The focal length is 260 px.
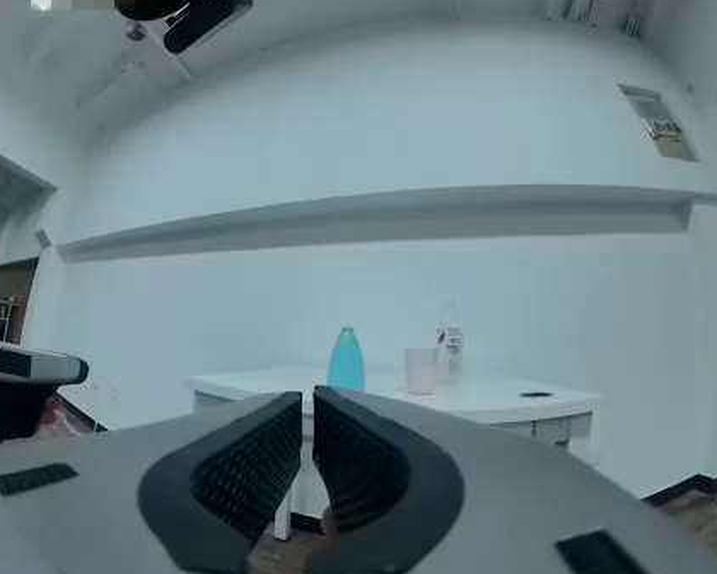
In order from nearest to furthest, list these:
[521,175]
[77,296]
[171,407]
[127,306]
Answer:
[521,175] < [171,407] < [127,306] < [77,296]

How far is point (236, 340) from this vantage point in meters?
1.203

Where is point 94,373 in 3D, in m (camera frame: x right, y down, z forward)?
(-1.948, 0.729, 1.321)

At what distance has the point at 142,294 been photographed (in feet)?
4.571

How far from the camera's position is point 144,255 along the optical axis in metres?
1.474

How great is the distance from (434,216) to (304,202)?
1.997ft

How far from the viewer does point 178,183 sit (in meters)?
1.358

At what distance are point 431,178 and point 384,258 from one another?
0.403 meters

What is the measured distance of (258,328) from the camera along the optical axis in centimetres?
119.7

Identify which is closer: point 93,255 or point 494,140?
point 494,140

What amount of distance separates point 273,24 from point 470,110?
1793mm

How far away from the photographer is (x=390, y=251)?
46.30 inches

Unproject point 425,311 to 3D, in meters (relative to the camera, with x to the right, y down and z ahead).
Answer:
(0.281, 0.104, 1.089)

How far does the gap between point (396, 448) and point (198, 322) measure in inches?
59.00

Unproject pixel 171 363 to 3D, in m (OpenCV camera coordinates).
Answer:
(-1.052, 0.467, 1.234)

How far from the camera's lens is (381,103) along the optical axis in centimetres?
120.5

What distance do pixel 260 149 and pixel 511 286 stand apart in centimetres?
144.2

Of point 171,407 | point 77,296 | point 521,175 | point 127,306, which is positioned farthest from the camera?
point 77,296

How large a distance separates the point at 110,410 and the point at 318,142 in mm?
2239

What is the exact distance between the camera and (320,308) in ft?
3.838

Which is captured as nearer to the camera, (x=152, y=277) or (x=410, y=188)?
(x=410, y=188)

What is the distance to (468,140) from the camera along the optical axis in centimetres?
107.1

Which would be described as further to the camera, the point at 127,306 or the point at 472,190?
the point at 127,306
